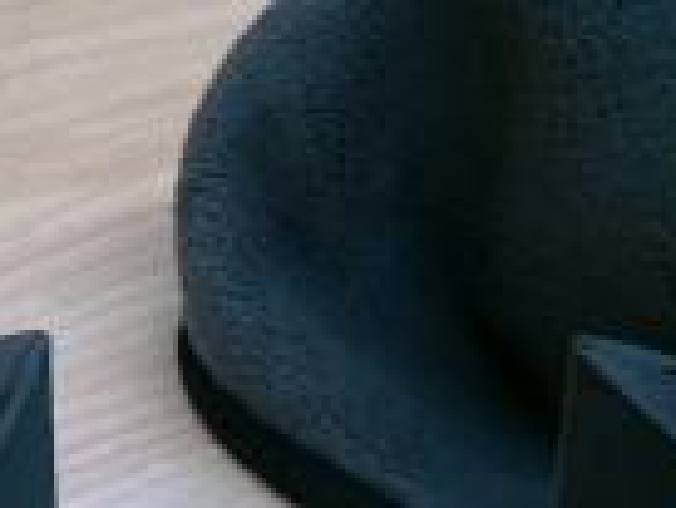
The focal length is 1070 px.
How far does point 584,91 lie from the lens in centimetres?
15.5

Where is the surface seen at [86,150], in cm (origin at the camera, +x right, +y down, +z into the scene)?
(-5.7, -2.4, 24.1)

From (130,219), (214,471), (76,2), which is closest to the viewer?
(214,471)

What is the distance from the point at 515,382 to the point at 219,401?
5.1 centimetres

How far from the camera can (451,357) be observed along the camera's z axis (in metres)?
0.186

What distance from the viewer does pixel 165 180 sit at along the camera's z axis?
239 millimetres

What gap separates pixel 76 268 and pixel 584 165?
10.2cm

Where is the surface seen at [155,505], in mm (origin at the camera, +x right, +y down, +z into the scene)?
(-30, 41, 169)

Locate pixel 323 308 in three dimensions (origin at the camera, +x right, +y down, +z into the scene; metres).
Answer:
(-0.003, 0.009, 0.180)

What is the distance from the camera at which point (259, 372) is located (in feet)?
0.575

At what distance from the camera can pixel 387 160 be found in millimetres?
174

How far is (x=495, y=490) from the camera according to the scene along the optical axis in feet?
0.573

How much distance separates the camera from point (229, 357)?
6.95 inches

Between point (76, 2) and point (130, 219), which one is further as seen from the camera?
point (76, 2)

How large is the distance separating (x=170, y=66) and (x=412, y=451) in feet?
0.461

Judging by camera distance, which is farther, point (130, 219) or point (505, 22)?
point (130, 219)

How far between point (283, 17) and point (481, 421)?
0.074 metres

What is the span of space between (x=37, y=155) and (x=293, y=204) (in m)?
0.086

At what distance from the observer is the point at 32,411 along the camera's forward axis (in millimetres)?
92

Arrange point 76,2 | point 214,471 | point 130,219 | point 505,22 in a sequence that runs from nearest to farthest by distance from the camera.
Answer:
1. point 505,22
2. point 214,471
3. point 130,219
4. point 76,2

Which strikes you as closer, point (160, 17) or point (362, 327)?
point (362, 327)

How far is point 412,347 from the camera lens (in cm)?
18.4

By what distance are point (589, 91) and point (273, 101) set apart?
0.048m
